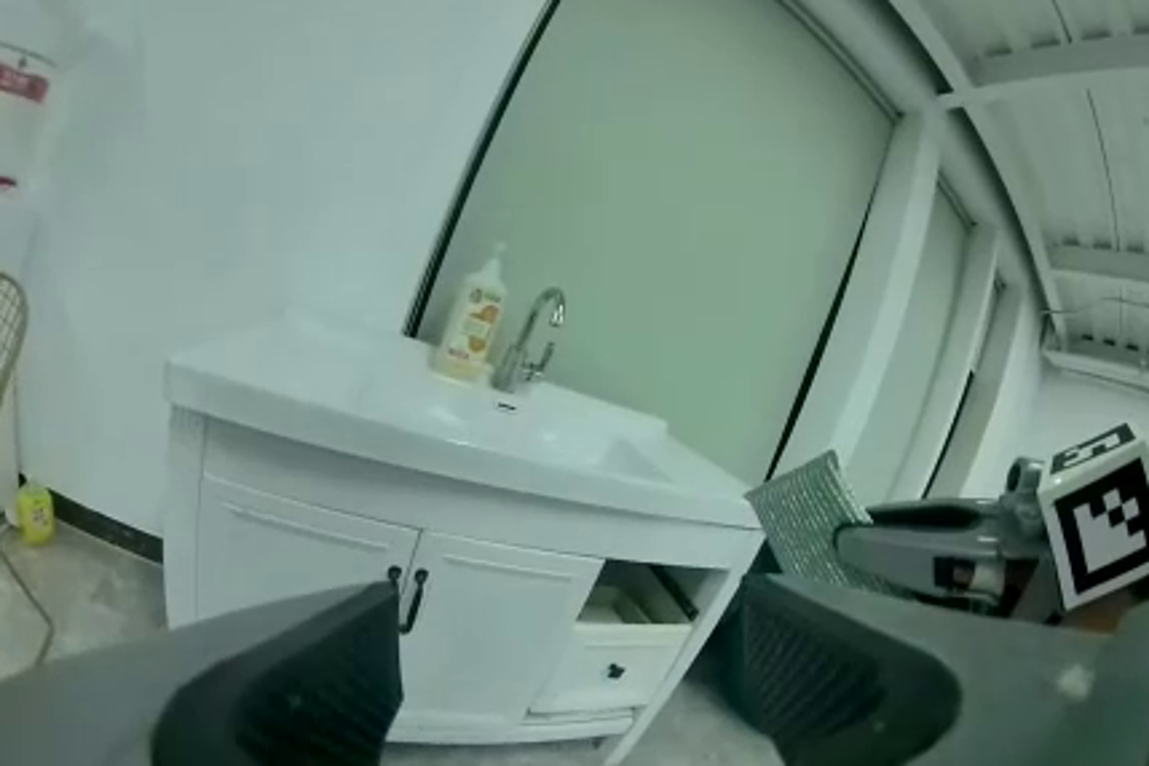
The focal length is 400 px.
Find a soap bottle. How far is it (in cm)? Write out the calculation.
Position in the image: (483, 320)
Edges: (458, 379), (481, 269)
Apparent size = sqrt((481 - 458)^2 + (379 - 269)^2) = 112 px
True size ≈ 23.5 cm
Distance = focal length * true size / apparent size = 400 * 23.5 / 112 = 83.9 cm
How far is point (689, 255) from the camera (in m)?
1.189
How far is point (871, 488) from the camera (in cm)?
175.6
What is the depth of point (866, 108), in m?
1.320
